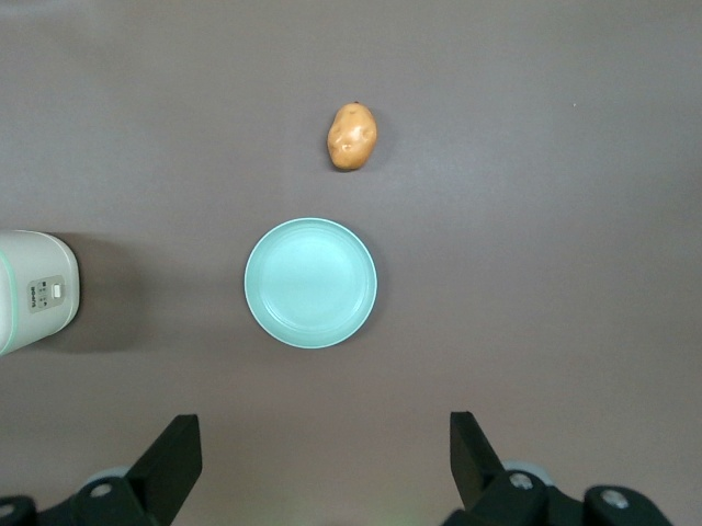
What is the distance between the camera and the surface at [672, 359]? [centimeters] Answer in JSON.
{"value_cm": 67.2}
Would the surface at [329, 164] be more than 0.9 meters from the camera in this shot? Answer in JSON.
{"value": false}
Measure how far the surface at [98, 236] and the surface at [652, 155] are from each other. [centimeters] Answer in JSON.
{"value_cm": 85.9}
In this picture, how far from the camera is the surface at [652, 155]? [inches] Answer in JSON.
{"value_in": 25.1}
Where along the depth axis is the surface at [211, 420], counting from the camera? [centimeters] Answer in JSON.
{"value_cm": 68.3}
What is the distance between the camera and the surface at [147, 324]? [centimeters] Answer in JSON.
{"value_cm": 66.6}
